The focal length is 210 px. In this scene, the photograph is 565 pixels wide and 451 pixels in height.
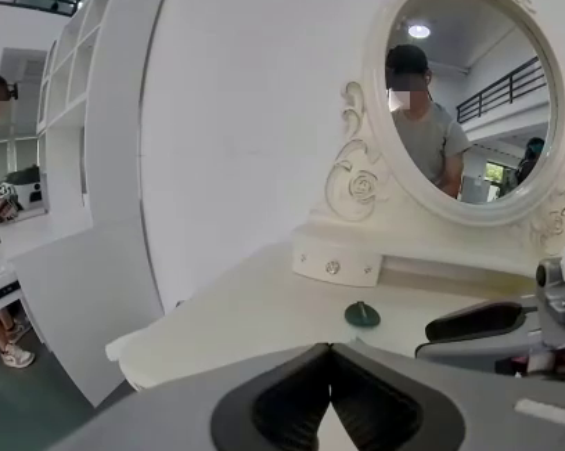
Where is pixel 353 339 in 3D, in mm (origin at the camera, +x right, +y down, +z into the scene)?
(89, 150, 238)

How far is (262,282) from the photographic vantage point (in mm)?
384

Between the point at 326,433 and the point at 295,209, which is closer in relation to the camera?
the point at 326,433

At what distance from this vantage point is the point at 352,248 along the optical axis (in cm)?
34.7

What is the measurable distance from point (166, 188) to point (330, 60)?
0.731m

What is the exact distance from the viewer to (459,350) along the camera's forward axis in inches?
4.01

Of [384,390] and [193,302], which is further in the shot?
[193,302]

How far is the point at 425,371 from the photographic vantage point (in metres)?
0.058

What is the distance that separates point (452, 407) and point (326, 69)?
59.8 centimetres

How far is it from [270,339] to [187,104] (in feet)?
2.622

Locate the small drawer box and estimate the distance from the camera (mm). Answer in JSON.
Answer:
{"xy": [337, 263], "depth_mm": 366}

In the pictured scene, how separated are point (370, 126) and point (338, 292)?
346 millimetres

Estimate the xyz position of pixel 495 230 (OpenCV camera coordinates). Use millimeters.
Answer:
(472, 0, 324)

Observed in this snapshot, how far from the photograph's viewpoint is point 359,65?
0.381 metres

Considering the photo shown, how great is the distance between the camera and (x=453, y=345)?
0.108 metres

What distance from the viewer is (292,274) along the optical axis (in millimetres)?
417

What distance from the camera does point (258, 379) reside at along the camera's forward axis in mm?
69

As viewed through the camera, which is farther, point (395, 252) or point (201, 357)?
point (395, 252)
